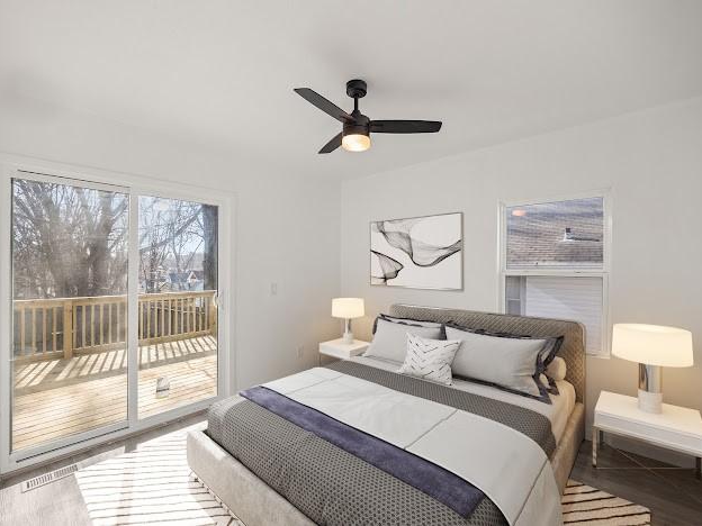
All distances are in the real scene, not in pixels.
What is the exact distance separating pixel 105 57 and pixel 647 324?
385 centimetres

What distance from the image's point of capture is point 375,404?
211 centimetres

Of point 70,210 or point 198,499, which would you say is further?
point 70,210

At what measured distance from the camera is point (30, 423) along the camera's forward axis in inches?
98.7

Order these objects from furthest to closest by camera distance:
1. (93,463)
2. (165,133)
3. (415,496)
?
(165,133) > (93,463) > (415,496)

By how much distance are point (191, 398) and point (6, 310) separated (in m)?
1.61

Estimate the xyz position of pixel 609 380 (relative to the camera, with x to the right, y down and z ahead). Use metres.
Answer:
(1.99, 0.91, 2.67)

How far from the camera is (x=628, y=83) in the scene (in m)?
2.14

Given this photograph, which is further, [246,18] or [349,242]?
[349,242]

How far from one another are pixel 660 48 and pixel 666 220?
119 centimetres

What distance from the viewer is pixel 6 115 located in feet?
7.37

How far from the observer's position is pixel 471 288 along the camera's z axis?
11.1ft

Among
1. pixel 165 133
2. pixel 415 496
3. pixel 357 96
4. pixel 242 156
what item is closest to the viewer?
pixel 415 496

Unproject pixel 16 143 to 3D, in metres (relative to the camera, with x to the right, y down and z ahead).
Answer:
(-2.22, -0.80, 2.29)

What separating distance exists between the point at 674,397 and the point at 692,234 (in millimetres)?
1137

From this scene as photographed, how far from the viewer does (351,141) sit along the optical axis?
2.03 metres

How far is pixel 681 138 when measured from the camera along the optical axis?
2385 millimetres

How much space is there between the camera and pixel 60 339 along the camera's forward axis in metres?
2.60

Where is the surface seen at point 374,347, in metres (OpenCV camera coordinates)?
(0.21, 0.79, 3.21)

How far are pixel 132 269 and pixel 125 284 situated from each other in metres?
0.14

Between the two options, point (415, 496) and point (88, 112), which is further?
point (88, 112)

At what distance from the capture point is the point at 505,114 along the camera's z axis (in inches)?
101

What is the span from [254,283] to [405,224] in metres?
1.76
